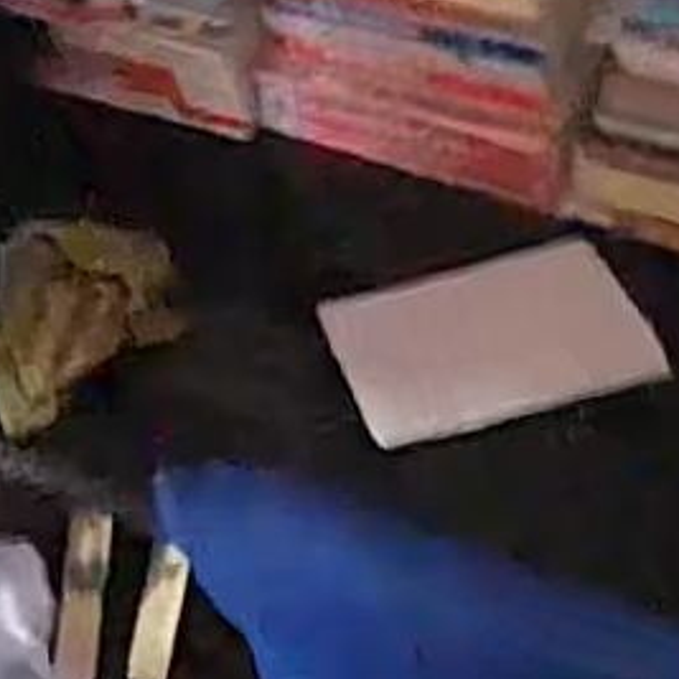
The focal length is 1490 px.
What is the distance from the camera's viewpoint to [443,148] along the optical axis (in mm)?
1182

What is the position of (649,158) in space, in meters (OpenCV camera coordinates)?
(0.228, -0.133, 1.111)

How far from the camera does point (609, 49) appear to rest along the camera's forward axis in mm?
1088

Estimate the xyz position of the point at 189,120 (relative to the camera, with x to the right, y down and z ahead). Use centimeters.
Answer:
(-12.7, -18.5, 125.1)

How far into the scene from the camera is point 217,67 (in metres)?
1.228

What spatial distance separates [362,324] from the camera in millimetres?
1098

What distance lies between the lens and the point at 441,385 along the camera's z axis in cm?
107.7

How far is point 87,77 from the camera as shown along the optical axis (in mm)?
1292

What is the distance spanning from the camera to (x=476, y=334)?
109.8cm

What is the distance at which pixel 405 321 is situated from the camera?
3.616 feet

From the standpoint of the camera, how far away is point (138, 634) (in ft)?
5.465

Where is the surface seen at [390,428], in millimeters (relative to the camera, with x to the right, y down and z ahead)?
(36, 63, 1057)
